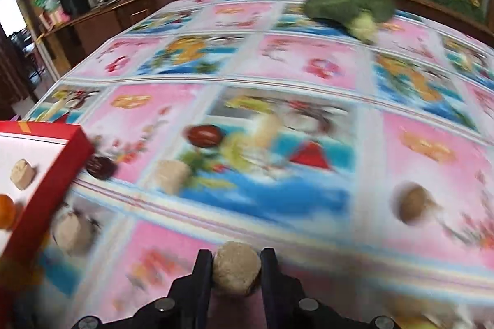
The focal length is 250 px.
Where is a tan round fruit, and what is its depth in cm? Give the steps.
Location: (237, 269)
Edges: (234, 296), (239, 242)
Size in pixels = √((239 − 234)² + (296 − 242)²) = 54 px
True size ≈ 2.6 cm
Distance from the camera = focal length × true size ÷ size in pixels = 250 × 2.6 ÷ 54 = 12.0 cm
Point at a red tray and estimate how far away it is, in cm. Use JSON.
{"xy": [30, 206], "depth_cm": 13.8}
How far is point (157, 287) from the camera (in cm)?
12.3
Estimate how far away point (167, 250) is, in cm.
13.5
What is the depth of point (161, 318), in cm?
6.9
